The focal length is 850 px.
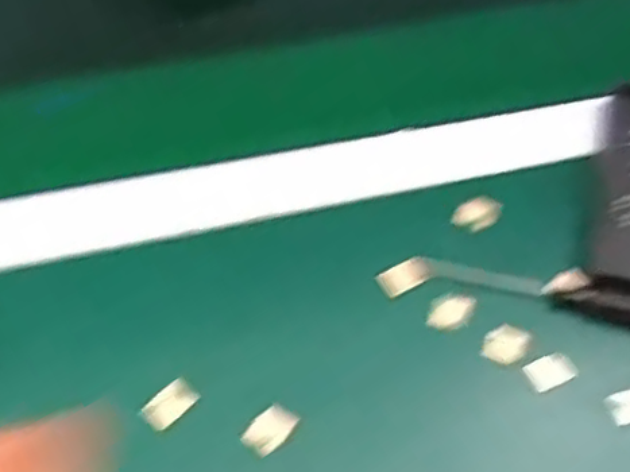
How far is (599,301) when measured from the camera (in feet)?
1.38

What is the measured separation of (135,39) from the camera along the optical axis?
1.39 metres

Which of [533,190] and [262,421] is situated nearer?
[262,421]

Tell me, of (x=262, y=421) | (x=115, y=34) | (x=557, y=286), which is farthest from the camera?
(x=115, y=34)

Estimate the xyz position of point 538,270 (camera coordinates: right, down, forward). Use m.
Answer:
(0.120, 0.018, 0.455)

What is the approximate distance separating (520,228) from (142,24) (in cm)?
108.7

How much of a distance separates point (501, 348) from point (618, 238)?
3.60 inches

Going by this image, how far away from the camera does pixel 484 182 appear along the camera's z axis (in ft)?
1.50

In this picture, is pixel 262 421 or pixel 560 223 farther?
pixel 560 223

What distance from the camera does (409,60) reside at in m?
0.97

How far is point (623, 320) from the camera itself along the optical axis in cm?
42.1

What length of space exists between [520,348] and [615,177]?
0.11 meters

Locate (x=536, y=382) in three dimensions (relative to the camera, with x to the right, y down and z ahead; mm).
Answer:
(108, 71, 413)

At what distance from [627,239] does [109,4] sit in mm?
1146

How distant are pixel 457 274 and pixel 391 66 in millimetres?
585

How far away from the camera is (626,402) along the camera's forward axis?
397 millimetres

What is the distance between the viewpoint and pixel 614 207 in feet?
1.47

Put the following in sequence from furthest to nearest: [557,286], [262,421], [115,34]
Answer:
[115,34] > [557,286] > [262,421]

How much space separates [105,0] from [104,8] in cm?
1.3

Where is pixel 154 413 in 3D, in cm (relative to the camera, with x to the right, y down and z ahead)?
(-7.5, 8.2, 39.7)

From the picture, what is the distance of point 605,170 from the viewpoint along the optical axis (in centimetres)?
45.2

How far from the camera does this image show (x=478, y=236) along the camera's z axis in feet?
1.52
